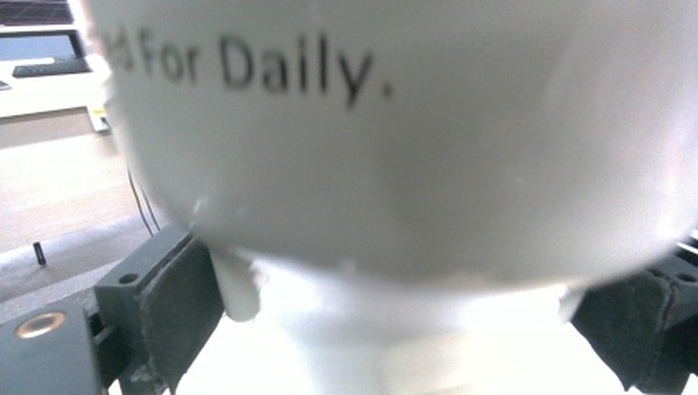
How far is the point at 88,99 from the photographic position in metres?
1.14

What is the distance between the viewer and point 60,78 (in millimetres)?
1177

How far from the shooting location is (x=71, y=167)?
1.19 metres

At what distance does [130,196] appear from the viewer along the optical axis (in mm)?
1340

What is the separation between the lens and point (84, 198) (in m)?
1.26

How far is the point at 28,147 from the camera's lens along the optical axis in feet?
3.61

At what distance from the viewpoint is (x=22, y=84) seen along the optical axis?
3.693 feet

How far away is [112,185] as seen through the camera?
4.210ft

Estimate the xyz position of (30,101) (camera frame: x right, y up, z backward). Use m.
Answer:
(-0.980, 0.297, -1.090)

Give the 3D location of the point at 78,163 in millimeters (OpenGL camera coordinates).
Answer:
(-912, 115, -1192)

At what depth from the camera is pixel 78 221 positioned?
128.3 centimetres
